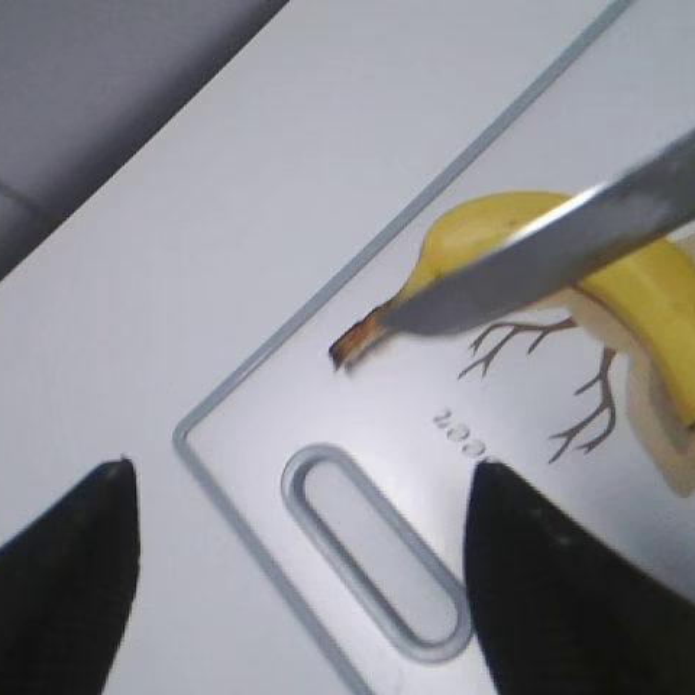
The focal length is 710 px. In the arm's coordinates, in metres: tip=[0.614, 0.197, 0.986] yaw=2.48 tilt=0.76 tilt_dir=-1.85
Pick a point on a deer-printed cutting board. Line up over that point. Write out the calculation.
Deer-printed cutting board: at (550, 391)
Going straight down, the gripper lands at: (454, 552)
Gap right in the image ~ 0.047 m
Gap up in the image ~ 0.068 m
Image right, in the arm's axes = (cos(yaw), sin(yaw)) = (cos(2.48), sin(2.48)) = (-0.789, 0.614)
Image up, in the arm's axes = (-sin(yaw), cos(yaw)) = (-0.614, -0.789)
Move = gap right * image right + gap up * image up = 0.047 * (-0.789, 0.614) + 0.068 * (-0.614, -0.789) = (-0.079, -0.025) m
Target = tip + move = (0.614, 0.197) + (-0.079, -0.025) = (0.535, 0.172) m
Length of the move = sqrt((-0.079)**2 + (-0.025)**2) = 0.083 m
Lined up before moving (within 0.02 m)? 0.083 >= 0.02, so no
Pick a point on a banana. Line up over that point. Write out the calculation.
Banana: at (656, 290)
Going straight down, the gripper lands at: (454, 552)
Gap right in the image ~ 0.090 m
Gap up in the image ~ 0.101 m
Image right, in the arm's axes = (cos(yaw), sin(yaw)) = (cos(2.48), sin(2.48)) = (-0.789, 0.614)
Image up, in the arm's axes = (-sin(yaw), cos(yaw)) = (-0.614, -0.789)
Move = gap right * image right + gap up * image up = 0.090 * (-0.789, 0.614) + 0.101 * (-0.614, -0.789) = (-0.133, -0.024) m
Target = tip + move = (0.614, 0.197) + (-0.133, -0.024) = (0.481, 0.173) m
Length of the move = sqrt((-0.133)**2 + (-0.024)**2) = 0.135 m
Lined up before moving (within 0.02 m)? 0.135 >= 0.02, so no
